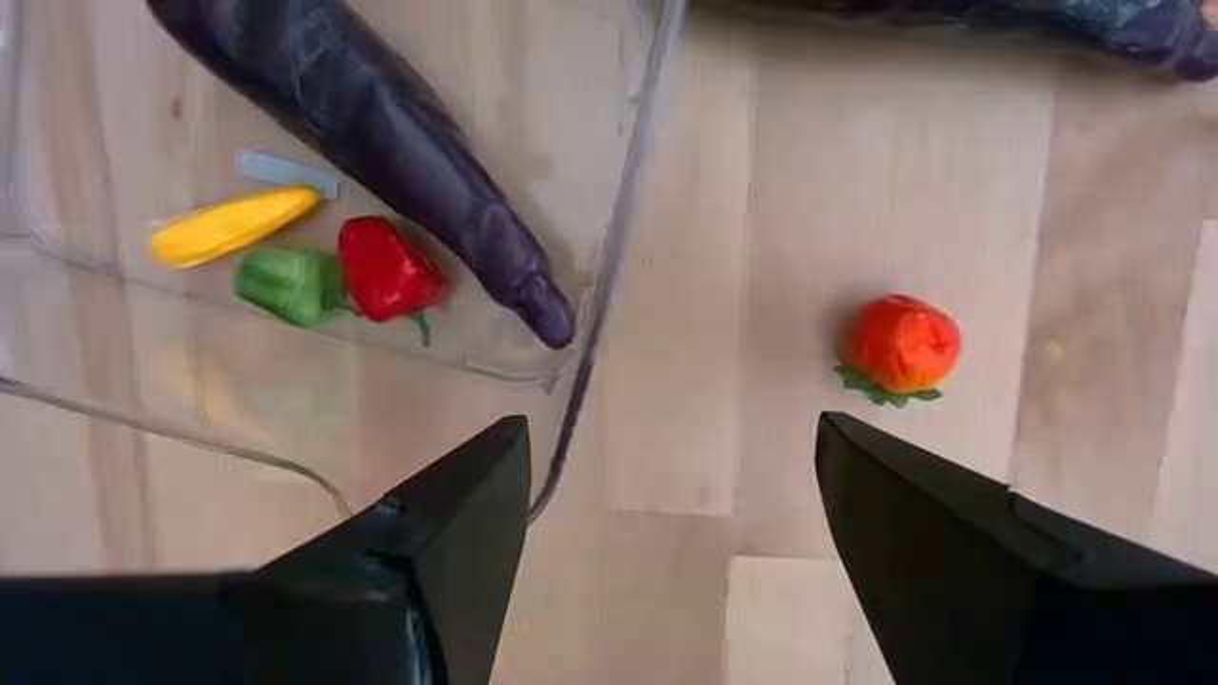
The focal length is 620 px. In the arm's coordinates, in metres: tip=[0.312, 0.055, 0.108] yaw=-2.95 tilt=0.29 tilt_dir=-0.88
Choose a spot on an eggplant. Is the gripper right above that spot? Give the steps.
Eggplant: at (372, 124)
Going straight down, the gripper lands at: (683, 361)
Gap right in the picture ~ -0.092 m
Gap up in the picture ~ 0.076 m
Picture right, in the arm's axes = (cos(yaw), sin(yaw)) = (cos(-2.95), sin(-2.95)) = (-0.982, -0.190)
Picture up, in the arm's axes = (-sin(yaw), cos(yaw)) = (0.190, -0.982)
Move = gap right * picture right + gap up * picture up = -0.092 * (-0.982, -0.190) + 0.076 * (0.190, -0.982) = (0.105, -0.057) m
Goal = tip + move = (0.312, 0.055) + (0.105, -0.057) = (0.417, -0.002) m
Distance to move = sqrt(0.105**2 + (-0.057)**2) = 0.119 m
Lined up (within 0.02 m)? 0.119 >= 0.02, so no
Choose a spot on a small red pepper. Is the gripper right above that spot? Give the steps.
Small red pepper: at (389, 271)
Going straight down, the gripper lands at: (683, 361)
Gap right in the picture ~ -0.098 m
Gap up in the picture ~ 0.032 m
Picture right, in the arm's axes = (cos(yaw), sin(yaw)) = (cos(-2.95), sin(-2.95)) = (-0.982, -0.190)
Picture up, in the arm's axes = (-sin(yaw), cos(yaw)) = (0.190, -0.982)
Move = gap right * picture right + gap up * picture up = -0.098 * (-0.982, -0.190) + 0.032 * (0.190, -0.982) = (0.102, -0.013) m
Goal = tip + move = (0.312, 0.055) + (0.102, -0.013) = (0.414, 0.042) m
Distance to move = sqrt(0.102**2 + (-0.013)**2) = 0.103 m
Lined up (within 0.02 m)? 0.103 >= 0.02, so no
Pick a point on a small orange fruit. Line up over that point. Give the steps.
Small orange fruit: at (901, 343)
Going straight down, the gripper lands at: (683, 361)
Gap right in the picture ~ 0.065 m
Gap up in the picture ~ 0.011 m
Picture right, in the arm's axes = (cos(yaw), sin(yaw)) = (cos(-2.95), sin(-2.95)) = (-0.982, -0.190)
Picture up, in the arm's axes = (-sin(yaw), cos(yaw)) = (0.190, -0.982)
Move = gap right * picture right + gap up * picture up = 0.065 * (-0.982, -0.190) + 0.011 * (0.190, -0.982) = (-0.062, -0.023) m
Goal = tip + move = (0.312, 0.055) + (-0.062, -0.023) = (0.250, 0.032) m
Distance to move = sqrt((-0.062)**2 + (-0.023)**2) = 0.066 m
Lined up already (within 0.02 m)? 0.066 >= 0.02, so no
